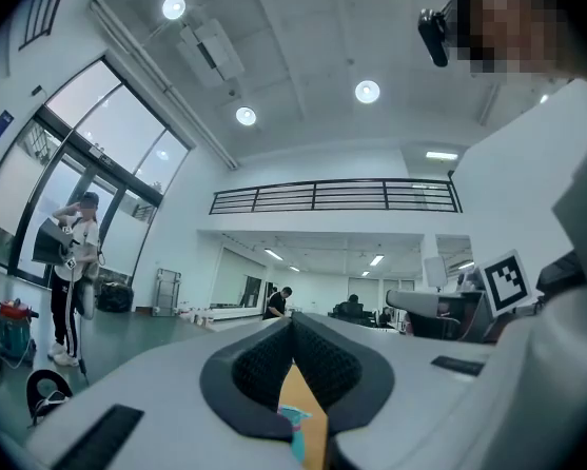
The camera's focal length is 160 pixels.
camera-nearest of the surface at (270, 280) and the surface at (182, 268)	the surface at (182, 268)
camera range to the surface at (351, 148)	3.61 m
the surface at (270, 133) camera distance	4.49 m
depth gap the surface at (178, 162) vs the surface at (429, 204)	0.69 m
camera depth of the surface at (182, 237)	3.43 m
distance between the surface at (182, 268) and the surface at (429, 204)	5.72 m
